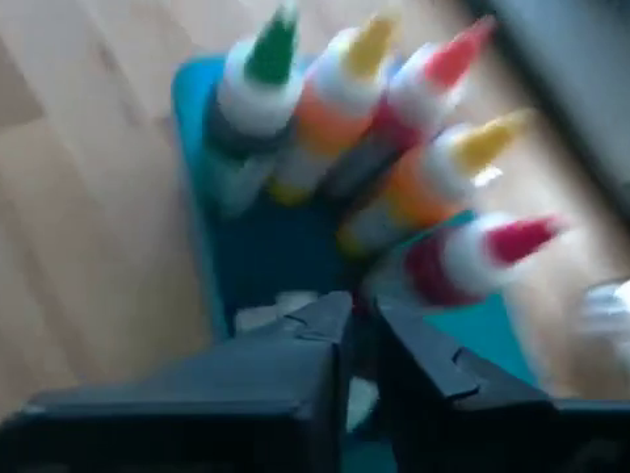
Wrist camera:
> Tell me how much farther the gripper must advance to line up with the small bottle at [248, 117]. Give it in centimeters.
5.9 centimeters.
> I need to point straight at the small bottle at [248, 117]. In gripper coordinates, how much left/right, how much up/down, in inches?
Left: 1.5 inches; up: 1.7 inches.
